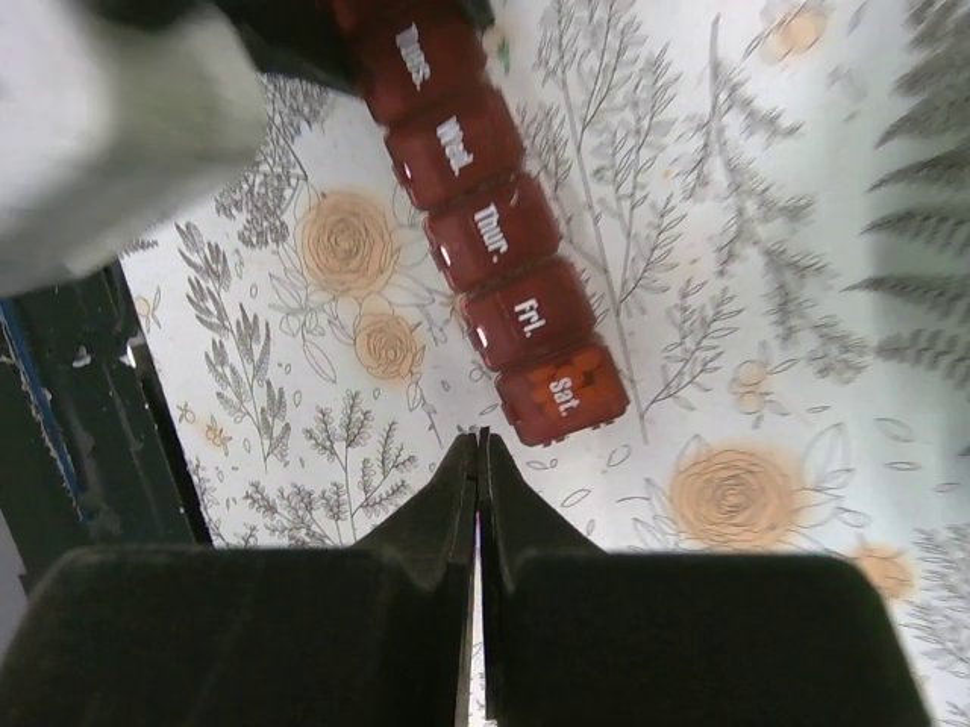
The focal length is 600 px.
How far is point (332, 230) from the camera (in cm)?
22.6
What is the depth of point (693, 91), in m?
0.184
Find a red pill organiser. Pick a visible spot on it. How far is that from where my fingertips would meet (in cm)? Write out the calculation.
Where the fingertips would meet: at (480, 446), depth ≈ 14.9 cm
Red pill organiser: at (452, 140), depth ≈ 18.3 cm
Ahead = object depth - fingertip depth = 18.3 - 14.9 = 3.4 cm
Right of the fingertips ≈ -0.9 cm
Down from the fingertips ≈ -9.0 cm
Straight-line distance = √(ahead² + right² + down²) = √(3.4² + (-0.9)² + (-9.0)²) = 9.7 cm
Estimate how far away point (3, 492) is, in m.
0.312
